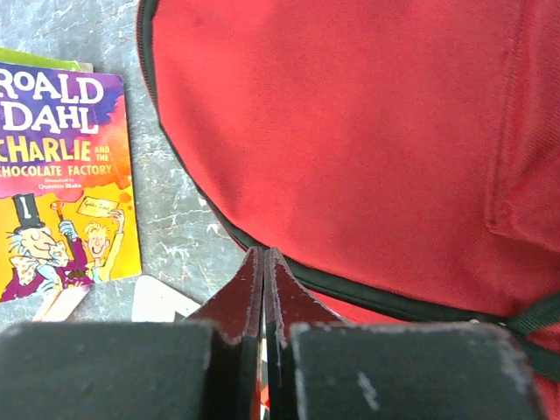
**How much distance separates the camera from the surface at (420, 383)? Use cm. No need to be exact. Digits only.**
3

**What distance is there between the surface at (334, 238) and the surface at (420, 121)? Use cm. No need to be exact. Digits only.**
7

**I need to know if the surface at (334, 238) is closer than 42cm to the camera.**
Yes.

**is the surface at (29, 83) more distant from the lens than the surface at (420, 121)**
Yes.

**Between the surface at (213, 220) and the surface at (29, 83), how far is it? Use cm. No need to be exact. Digits only.**
20

**Which one is closer up, the surface at (74, 211) or the surface at (324, 68)?**
surface at (324, 68)

